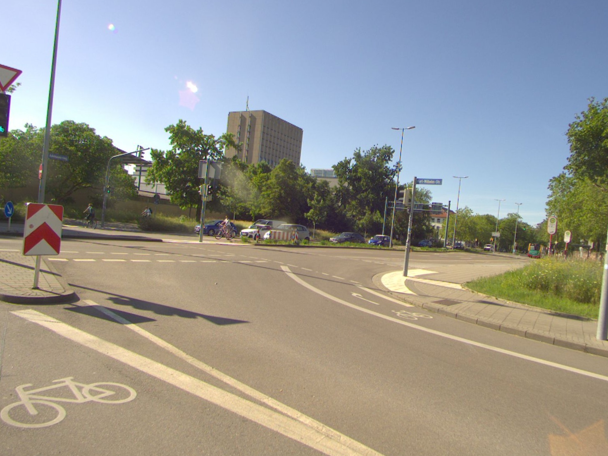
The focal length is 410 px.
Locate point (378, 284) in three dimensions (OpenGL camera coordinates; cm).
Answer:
(237, -171, -1270)

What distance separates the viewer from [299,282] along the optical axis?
1136cm

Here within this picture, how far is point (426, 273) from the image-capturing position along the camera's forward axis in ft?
53.3

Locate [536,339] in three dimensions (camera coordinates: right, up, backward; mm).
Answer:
(4536, -2090, -7657)

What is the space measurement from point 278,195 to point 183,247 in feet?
147

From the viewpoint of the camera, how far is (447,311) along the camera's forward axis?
30.2ft

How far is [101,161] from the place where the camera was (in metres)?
35.4

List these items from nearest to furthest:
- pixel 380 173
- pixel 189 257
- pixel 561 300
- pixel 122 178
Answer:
pixel 561 300 < pixel 189 257 < pixel 122 178 < pixel 380 173

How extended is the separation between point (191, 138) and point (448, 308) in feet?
141

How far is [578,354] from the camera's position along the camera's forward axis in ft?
22.5

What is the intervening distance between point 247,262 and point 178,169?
119 ft

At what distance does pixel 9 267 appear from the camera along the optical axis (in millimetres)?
7976

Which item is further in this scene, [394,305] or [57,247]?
[394,305]

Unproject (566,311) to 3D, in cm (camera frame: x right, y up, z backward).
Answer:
(664, -204, -988)

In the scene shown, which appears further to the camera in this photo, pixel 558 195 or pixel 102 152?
pixel 558 195

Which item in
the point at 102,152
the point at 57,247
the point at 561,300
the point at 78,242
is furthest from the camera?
the point at 102,152

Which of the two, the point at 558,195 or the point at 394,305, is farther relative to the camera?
the point at 558,195

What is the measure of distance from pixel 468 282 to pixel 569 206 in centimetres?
5071

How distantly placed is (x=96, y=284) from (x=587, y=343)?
30.8 feet

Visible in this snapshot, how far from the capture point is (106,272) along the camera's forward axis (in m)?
9.47

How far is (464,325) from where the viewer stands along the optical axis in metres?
8.28

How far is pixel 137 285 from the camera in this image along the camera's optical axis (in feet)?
27.6

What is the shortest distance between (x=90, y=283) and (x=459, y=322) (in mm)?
7504
